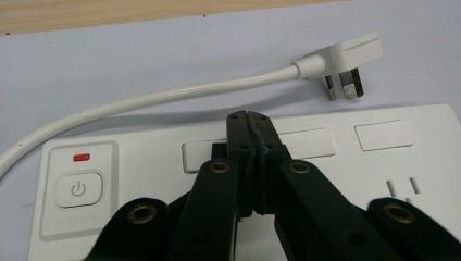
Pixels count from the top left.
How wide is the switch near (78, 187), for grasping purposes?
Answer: roughly 1.8 cm
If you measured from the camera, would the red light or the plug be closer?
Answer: the red light
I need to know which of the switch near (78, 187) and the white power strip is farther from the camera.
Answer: the white power strip
